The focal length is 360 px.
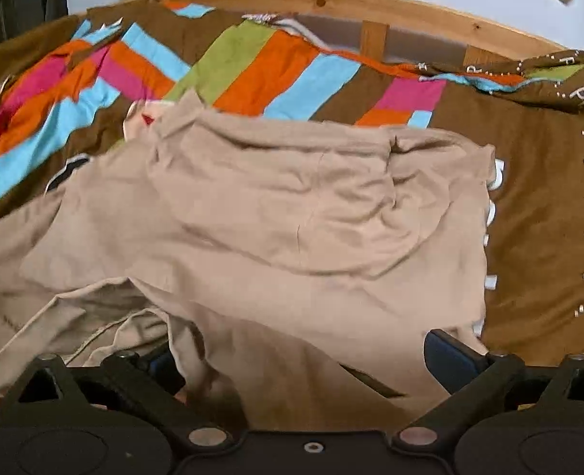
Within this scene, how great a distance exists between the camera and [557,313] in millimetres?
229

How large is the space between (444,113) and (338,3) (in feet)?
1.02

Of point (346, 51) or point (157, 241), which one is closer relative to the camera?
point (157, 241)

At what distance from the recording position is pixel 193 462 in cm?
4.8

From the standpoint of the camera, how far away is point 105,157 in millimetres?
415

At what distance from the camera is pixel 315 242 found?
1.019ft

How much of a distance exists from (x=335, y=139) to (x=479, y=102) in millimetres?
260

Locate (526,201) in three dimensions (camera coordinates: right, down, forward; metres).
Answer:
(0.249, -0.040, 0.320)

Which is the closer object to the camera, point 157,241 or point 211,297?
point 211,297

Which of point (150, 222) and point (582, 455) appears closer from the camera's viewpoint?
point (582, 455)

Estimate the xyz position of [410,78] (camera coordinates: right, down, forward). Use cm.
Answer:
(19.8, -27.4, 54.3)

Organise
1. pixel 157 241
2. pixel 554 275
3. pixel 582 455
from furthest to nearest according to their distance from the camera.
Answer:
pixel 157 241
pixel 554 275
pixel 582 455

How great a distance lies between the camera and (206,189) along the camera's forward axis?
0.35 metres

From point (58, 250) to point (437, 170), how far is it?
1.360 feet

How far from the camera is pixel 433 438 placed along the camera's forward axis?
52mm

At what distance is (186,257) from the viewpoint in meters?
0.32

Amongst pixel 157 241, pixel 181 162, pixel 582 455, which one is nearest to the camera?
pixel 582 455

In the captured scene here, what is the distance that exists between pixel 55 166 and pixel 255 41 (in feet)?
1.29

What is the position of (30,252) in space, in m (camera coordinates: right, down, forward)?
(-0.277, 0.014, 0.303)

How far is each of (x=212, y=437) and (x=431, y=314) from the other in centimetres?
23.4

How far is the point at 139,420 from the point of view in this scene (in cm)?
5.6

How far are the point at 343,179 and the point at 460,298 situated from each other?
0.16m

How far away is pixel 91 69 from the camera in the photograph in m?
0.49
